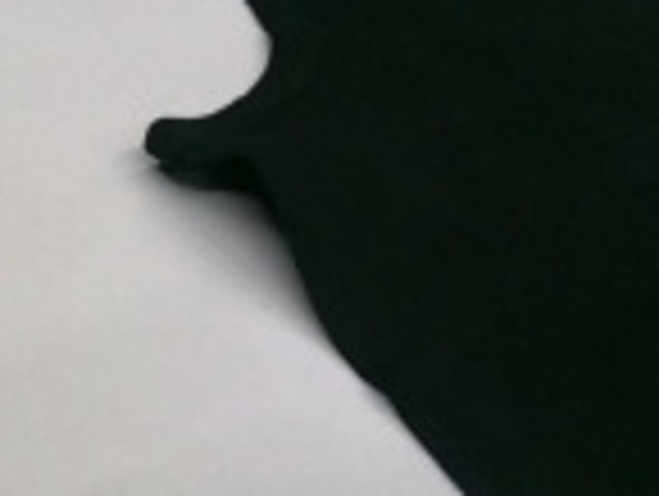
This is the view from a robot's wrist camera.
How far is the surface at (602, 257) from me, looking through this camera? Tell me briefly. Close to 279 mm.
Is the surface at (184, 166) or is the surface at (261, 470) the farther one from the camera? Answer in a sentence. The surface at (184, 166) is the farther one.
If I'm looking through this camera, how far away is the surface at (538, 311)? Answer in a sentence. It's about 257 mm away.
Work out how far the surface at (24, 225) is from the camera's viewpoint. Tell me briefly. Around 257 mm.
